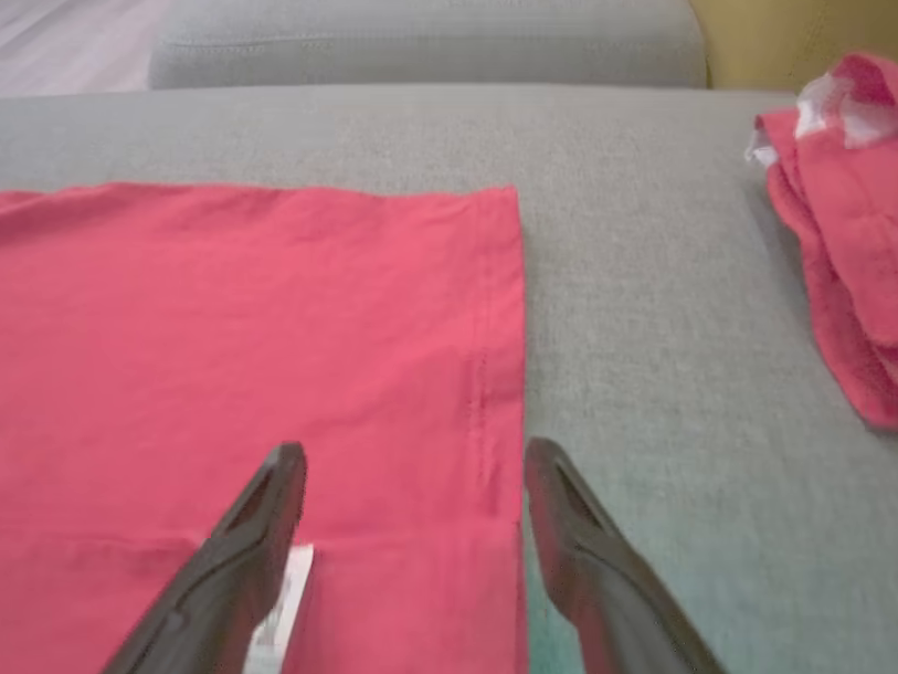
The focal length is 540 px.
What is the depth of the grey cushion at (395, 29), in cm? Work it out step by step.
True span ≈ 51.5 cm
Edge pixels: (160, 30), (698, 29)
Apparent span = √((698 - 160)² + (30 - 29)²) = 538 px
Distance = focal length × true span / apparent span = 540 × 51.5 / 538 = 51.7 cm
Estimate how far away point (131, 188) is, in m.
0.24
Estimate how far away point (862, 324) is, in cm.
16.6
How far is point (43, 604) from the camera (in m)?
0.14
